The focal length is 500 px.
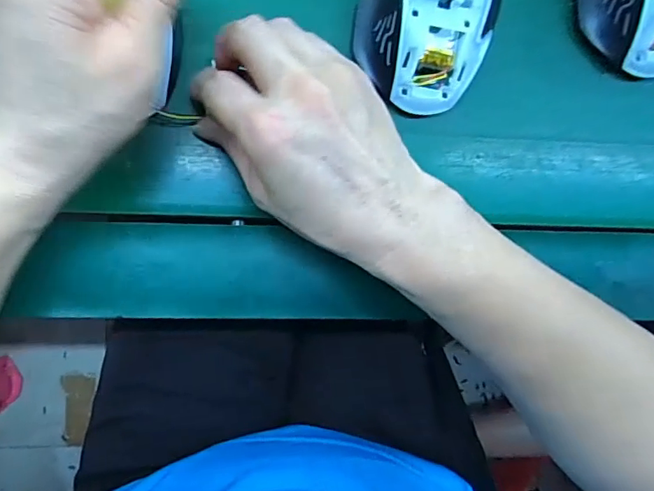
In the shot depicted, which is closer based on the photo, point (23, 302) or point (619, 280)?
point (23, 302)

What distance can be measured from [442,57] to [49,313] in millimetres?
243

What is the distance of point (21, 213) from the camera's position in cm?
17.7

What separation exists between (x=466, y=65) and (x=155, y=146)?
0.603 feet

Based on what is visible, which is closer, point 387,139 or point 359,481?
point 387,139

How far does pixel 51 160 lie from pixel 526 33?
291mm

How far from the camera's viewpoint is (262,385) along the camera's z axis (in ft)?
1.433

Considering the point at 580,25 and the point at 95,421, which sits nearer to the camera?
the point at 580,25

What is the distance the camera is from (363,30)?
0.910 feet

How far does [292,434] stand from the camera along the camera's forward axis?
39.7cm

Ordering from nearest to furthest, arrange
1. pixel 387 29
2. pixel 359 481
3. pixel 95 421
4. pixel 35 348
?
pixel 387 29, pixel 359 481, pixel 95 421, pixel 35 348

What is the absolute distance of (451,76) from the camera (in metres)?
0.281

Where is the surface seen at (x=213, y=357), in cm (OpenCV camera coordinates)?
(-10.2, 9.8, 43.9)

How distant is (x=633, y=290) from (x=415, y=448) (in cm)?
20.9

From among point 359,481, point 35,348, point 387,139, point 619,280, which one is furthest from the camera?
point 35,348

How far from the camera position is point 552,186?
0.319 m

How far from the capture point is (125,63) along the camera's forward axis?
0.170 metres

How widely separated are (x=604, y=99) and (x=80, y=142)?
31.1 centimetres

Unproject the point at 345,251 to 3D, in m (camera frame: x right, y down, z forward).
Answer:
(0.007, 0.003, 0.227)

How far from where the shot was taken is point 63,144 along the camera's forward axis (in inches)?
6.68

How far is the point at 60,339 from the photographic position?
3.119ft

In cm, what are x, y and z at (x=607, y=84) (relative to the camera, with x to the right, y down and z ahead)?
(16.8, -9.8, 32.5)

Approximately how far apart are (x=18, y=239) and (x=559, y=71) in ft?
1.049
